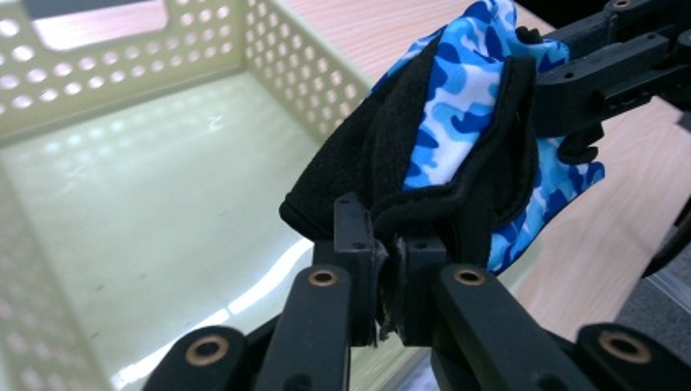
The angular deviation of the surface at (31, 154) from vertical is 90°.
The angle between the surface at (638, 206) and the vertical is 90°.
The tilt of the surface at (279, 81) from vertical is 2°.
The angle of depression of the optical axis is 53°.
